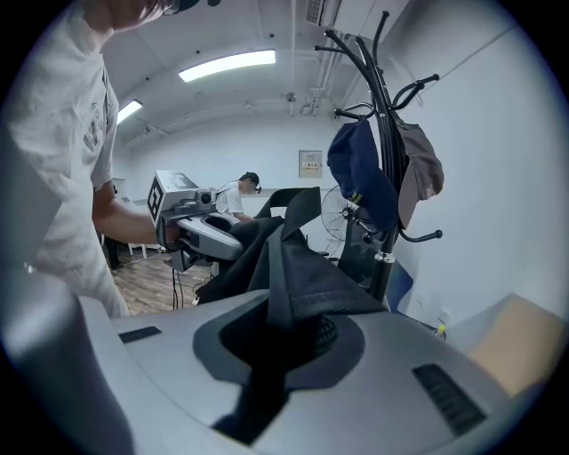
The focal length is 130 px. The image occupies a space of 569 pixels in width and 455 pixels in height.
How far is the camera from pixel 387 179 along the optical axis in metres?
0.237

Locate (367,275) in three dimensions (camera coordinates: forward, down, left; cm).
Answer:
(100.3, 43.1, -70.6)

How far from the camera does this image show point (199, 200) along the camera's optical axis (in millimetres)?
191

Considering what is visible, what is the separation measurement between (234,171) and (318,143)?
1.780 meters

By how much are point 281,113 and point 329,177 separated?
5.500 ft

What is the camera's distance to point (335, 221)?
1916 millimetres

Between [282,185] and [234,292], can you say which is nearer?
[234,292]

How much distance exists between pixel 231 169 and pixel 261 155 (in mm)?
665

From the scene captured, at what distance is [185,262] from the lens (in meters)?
0.179

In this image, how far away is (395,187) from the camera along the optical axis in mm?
264

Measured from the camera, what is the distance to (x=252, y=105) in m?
2.028

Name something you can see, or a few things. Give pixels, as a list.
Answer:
- grey garment [422,173]

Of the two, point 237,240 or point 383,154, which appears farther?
point 383,154

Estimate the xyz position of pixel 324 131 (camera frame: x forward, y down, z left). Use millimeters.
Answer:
(2357, -1912, -796)

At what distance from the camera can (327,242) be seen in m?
2.633

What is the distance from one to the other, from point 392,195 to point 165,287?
8.669ft

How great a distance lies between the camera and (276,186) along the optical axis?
2.551 metres

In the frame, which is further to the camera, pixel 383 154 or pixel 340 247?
pixel 340 247
